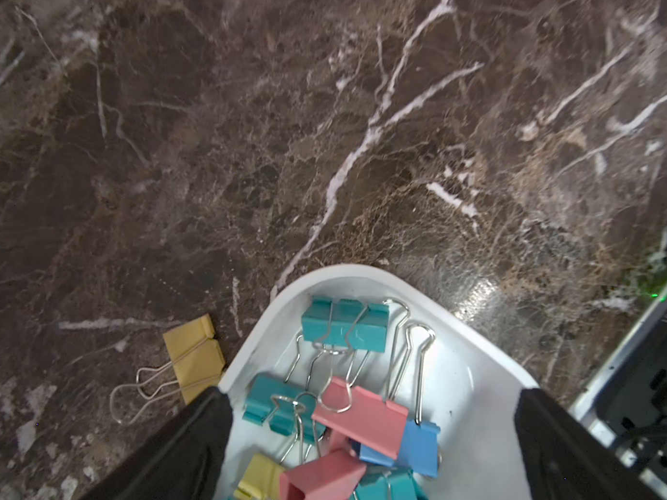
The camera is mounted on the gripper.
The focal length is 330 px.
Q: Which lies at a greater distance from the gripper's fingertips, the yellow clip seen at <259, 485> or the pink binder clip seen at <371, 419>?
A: the yellow clip
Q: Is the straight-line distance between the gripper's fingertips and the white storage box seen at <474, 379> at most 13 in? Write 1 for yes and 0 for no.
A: 1
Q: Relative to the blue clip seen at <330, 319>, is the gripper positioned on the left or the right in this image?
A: right
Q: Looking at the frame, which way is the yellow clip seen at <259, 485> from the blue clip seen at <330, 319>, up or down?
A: down
